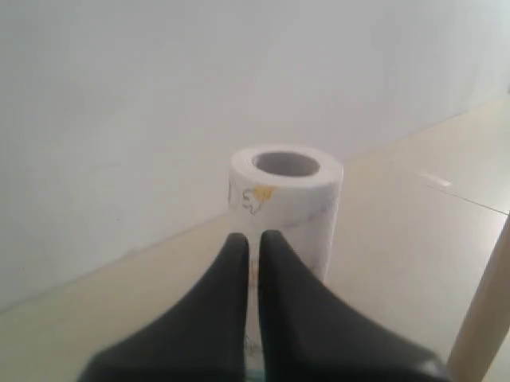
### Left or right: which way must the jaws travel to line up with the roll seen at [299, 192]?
Right

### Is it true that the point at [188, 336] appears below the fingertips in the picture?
Yes

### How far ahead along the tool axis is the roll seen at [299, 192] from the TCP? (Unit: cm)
~12.3 cm

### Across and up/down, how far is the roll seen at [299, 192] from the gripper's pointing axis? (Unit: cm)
Right: 2.7 cm / down: 2.4 cm

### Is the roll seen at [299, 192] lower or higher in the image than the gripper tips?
Higher

